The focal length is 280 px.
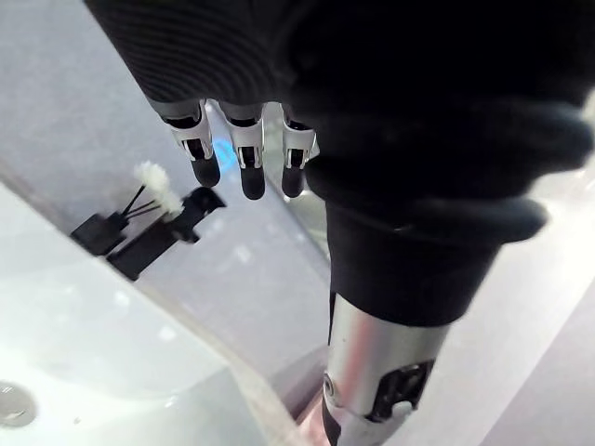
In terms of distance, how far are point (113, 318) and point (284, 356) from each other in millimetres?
363

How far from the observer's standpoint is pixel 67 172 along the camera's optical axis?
14.23 inches

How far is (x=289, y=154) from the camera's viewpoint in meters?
0.179

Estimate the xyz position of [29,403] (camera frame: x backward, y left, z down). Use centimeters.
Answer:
(-24.1, 24.3, 15.3)

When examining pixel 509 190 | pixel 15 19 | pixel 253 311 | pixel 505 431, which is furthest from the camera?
pixel 505 431

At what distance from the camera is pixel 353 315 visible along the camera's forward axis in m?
0.094

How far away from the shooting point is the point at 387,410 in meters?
0.114

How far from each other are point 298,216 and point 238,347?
10.71 inches

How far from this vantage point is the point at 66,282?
0.286 m

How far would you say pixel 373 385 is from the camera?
0.107m

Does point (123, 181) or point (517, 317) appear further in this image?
point (517, 317)

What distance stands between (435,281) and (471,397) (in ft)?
3.460

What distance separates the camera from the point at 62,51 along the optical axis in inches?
13.41

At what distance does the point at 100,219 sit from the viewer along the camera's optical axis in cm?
33.1

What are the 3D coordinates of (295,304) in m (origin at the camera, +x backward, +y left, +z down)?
(-0.580, 0.020, 0.153)

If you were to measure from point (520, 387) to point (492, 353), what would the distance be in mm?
109

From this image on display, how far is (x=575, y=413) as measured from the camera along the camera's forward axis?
0.725m

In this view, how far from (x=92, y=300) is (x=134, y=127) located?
238 millimetres

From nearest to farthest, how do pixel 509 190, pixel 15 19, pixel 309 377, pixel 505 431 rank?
1. pixel 509 190
2. pixel 15 19
3. pixel 309 377
4. pixel 505 431

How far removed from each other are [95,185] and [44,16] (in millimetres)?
206

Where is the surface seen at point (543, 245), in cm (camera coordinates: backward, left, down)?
(-85.1, -73.0, 4.6)

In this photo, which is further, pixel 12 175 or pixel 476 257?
pixel 12 175
